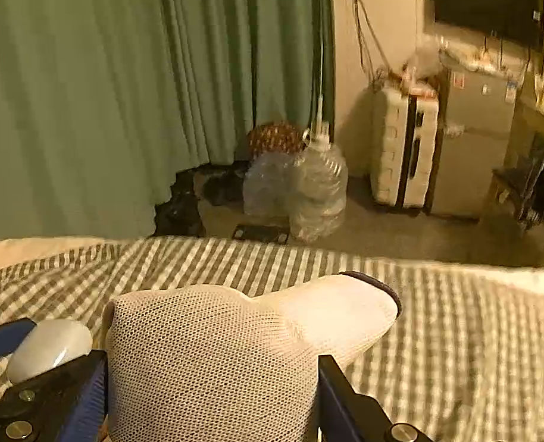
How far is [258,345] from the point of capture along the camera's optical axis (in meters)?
0.103

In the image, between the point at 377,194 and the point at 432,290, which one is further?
the point at 377,194

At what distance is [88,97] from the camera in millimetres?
1175

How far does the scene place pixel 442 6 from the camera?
1592 mm

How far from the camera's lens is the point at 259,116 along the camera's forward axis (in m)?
2.249

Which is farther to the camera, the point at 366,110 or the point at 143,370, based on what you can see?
the point at 366,110

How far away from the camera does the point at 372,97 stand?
6.477 feet

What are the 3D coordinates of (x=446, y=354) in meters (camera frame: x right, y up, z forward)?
(0.206, -0.144, 0.369)

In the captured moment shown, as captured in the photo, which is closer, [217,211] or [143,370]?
[143,370]

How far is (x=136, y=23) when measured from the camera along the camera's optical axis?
1521 millimetres

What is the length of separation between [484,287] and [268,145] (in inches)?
70.57

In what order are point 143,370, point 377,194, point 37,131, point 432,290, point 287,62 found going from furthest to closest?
point 287,62
point 377,194
point 37,131
point 432,290
point 143,370

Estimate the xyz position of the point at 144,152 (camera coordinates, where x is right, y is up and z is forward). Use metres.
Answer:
(-0.599, 0.340, 1.675)

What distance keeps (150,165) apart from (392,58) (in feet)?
4.700

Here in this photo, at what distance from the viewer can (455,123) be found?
1593mm

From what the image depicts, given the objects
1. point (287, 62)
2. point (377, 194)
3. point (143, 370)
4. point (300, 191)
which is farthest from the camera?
point (287, 62)

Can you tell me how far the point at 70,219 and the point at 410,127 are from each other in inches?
58.70

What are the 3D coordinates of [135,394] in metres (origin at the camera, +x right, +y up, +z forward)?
(-0.038, -0.049, 0.091)

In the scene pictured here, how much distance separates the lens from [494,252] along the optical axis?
159.2cm

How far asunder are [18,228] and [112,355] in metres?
1.013

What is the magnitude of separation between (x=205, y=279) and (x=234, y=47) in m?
1.880

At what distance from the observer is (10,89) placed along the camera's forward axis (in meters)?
0.797

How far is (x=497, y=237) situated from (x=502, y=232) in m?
0.067
